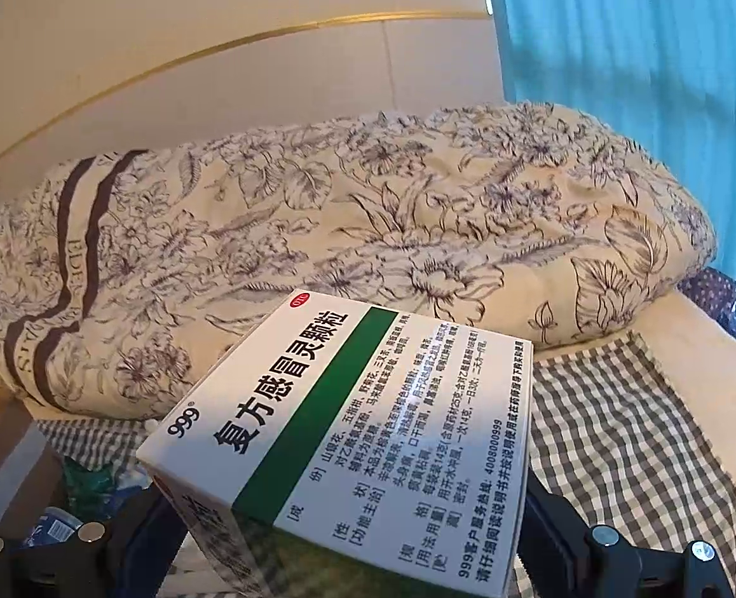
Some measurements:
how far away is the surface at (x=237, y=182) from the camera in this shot 0.637 m
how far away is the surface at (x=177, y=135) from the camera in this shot 0.997 m
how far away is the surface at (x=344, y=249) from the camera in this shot 0.515 m
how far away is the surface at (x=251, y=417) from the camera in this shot 0.080 m
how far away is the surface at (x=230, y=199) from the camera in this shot 0.629 m
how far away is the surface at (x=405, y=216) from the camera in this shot 0.535 m
